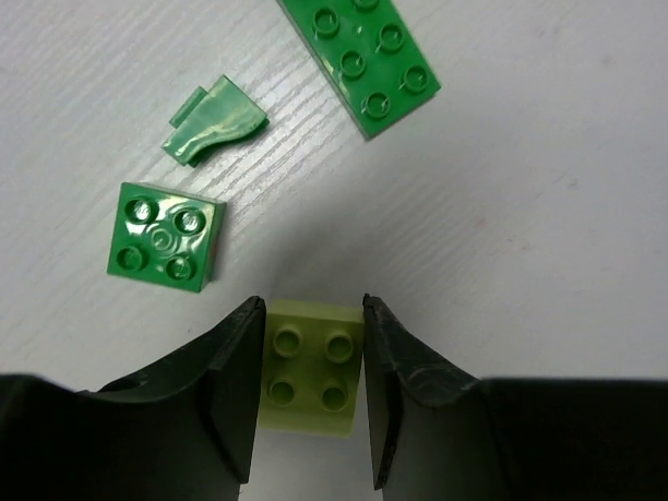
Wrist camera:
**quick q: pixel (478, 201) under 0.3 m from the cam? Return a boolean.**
True

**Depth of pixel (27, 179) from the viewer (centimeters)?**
15.3 cm.

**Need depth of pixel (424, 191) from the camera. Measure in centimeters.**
16.6 cm.

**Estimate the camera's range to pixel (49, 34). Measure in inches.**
5.8 in.

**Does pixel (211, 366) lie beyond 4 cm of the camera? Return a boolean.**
True

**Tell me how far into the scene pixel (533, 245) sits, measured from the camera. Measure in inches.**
6.8 in.

